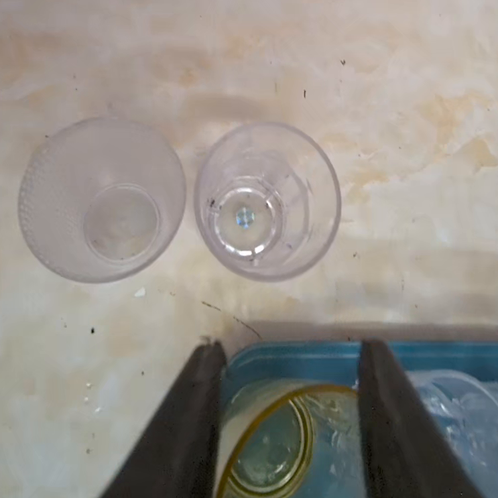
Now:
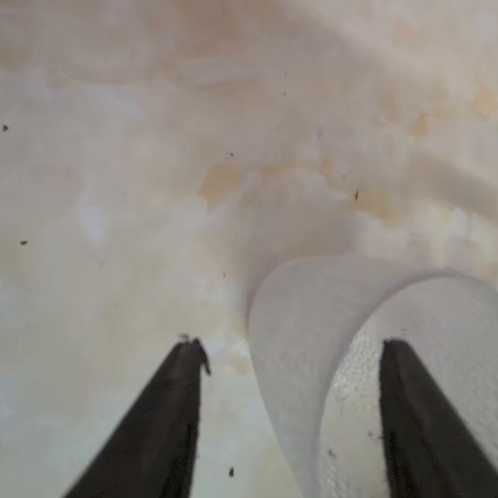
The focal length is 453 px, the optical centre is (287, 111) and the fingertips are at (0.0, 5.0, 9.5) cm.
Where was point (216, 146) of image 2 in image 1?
[34, 134]
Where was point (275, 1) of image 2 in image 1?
[56, 36]
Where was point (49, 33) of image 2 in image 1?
out of view
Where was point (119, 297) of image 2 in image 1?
out of view
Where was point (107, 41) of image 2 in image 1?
out of view
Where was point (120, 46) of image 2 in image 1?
out of view
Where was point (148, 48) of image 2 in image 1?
out of view
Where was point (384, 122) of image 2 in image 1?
[158, 84]
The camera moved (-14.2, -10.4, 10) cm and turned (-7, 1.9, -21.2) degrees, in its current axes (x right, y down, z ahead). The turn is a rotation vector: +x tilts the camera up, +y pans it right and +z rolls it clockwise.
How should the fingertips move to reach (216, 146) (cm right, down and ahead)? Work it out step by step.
Same point in image 1: (34, 134)
Lens distortion: small
Without the rotation = (34, 134) rotated by (7, -1.9, 21.2) degrees = (30, -19)
Parallax in x = 30 - 216 = -186 px
Pixels from centre = 30 - 287 = -257 px
Depth = (focal length * move right - pixels from centre * move ahead) / parallax = (453 * (-14.2) - (-257) * 10) / (-186) = (-6432.6 - (-2570)) / (-186) = -3862.6 / (-186) = 20.8 cm
Right of the camera = (x - centre x) * depth / focal length = (216 - 287) * 20.8 / 453 = -3.3 cm
Down from the camera = (y - centre y) * depth / focal length = (146 - 111) * 20.8 / 453 = 1.6 cm
Offset = (right, down, depth) - fingertips = (-3.3, 1.6, 20.8) - (0.0, 5.0, 9.5) = (-3.3, -3.4, 11.3) cm
Between the fingers? no
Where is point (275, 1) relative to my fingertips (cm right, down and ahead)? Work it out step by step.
Same point in image 1: (56, 36)
Lens distortion: small
Without the rotation = (56, 36) rotated by (7, -1.9, 21.2) degrees = (83, -110)
Parallax in x = 83 - 275 = -192 px
Pixels from centre = 83 - 287 = -204 px
Depth = (focal length * move right - pixels from centre * move ahead) / parallax = (453 * (-14.2) - (-204) * 10) / (-192) = (-6432.6 - (-2040)) / (-192) = -4392.6 / (-192) = 22.9 cm
Right of the camera ≈ -0.6 cm
Down from the camera ≈ -5.2 cm
Offset = (right, down, depth) - fingertips = (-0.6, -5.2, 22.9) - (0.0, 5.0, 9.5) = (-0.6, -10.2, 13.4) cm
Between the fingers? no
